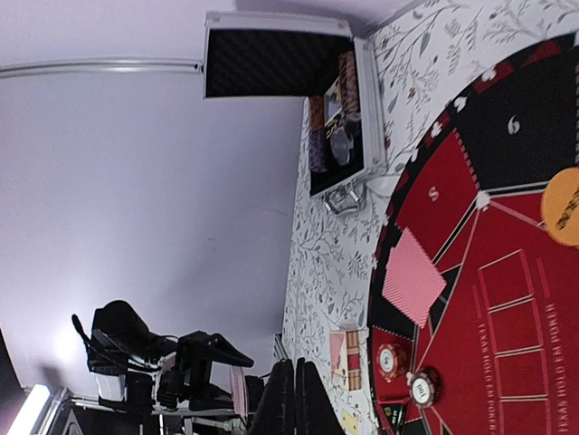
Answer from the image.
The distance from the camera to the surface at (519, 196) is one hundred eighty-four millimetres.
The camera sees the surface at (179, 318) at a depth of eight hundred ten millimetres.
The z-distance from the camera to the surface at (373, 238) is four hundred millimetres.
